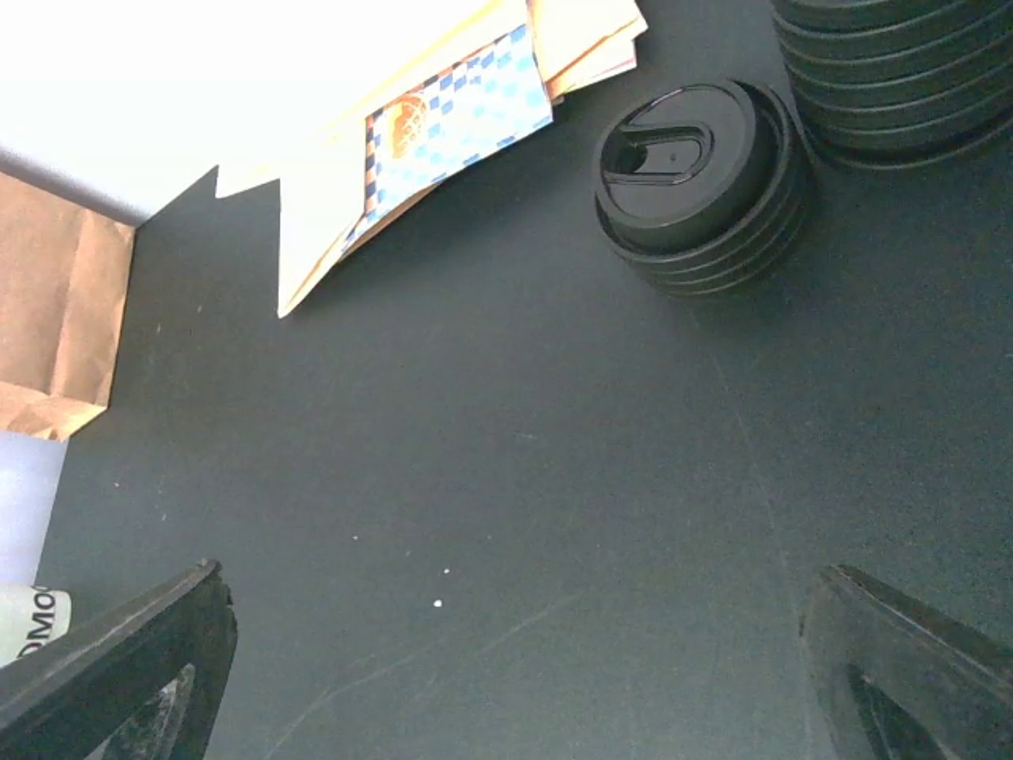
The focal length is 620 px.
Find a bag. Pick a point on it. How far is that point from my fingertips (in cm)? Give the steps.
Where the fingertips would meet: at (518, 597), depth ≈ 9.6 cm
Bag: at (65, 254), depth ≈ 71.4 cm
Forward = object depth - fingertip depth = 71.4 - 9.6 = 61.8 cm
Right of the fingertips ≈ -50.9 cm
Down from the fingertips ≈ -18.2 cm
Total distance = √(forward² + right² + down²) = √(61.8² + (-50.9)² + (-18.2)²) = 82.1 cm
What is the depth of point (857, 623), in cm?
8.0
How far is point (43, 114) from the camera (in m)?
0.665
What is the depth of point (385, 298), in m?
0.431
